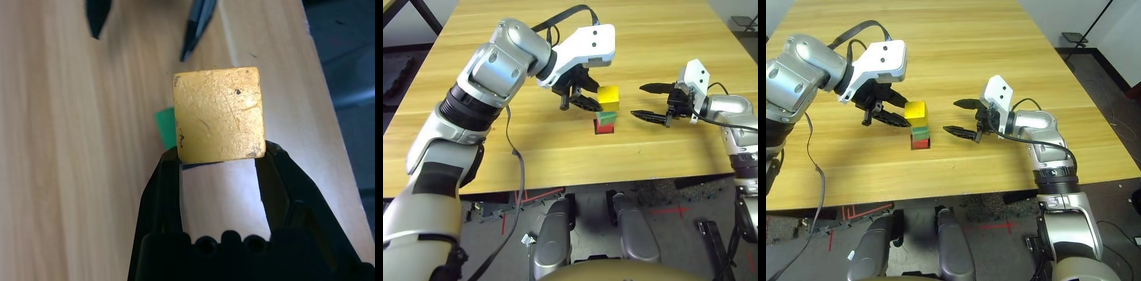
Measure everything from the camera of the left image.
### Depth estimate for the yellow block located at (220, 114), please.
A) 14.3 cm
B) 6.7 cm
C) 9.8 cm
C

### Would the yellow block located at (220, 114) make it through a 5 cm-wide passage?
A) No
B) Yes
B

